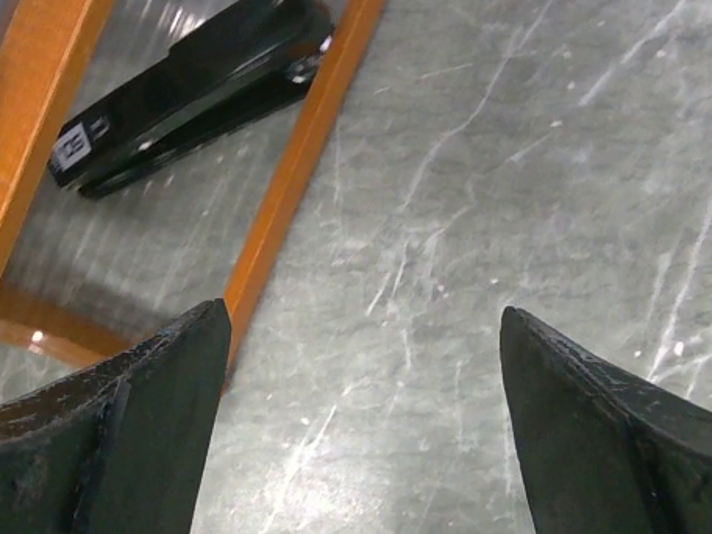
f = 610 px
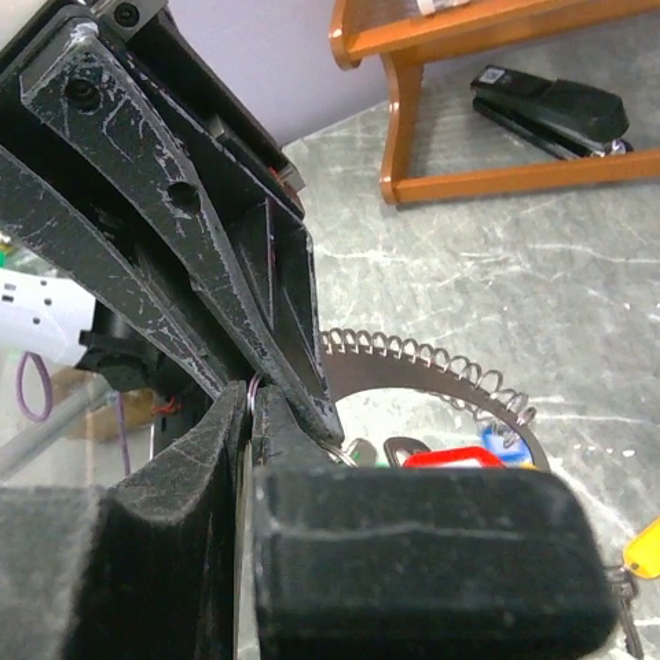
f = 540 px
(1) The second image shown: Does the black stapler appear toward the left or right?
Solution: Right
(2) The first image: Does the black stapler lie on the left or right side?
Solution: Left
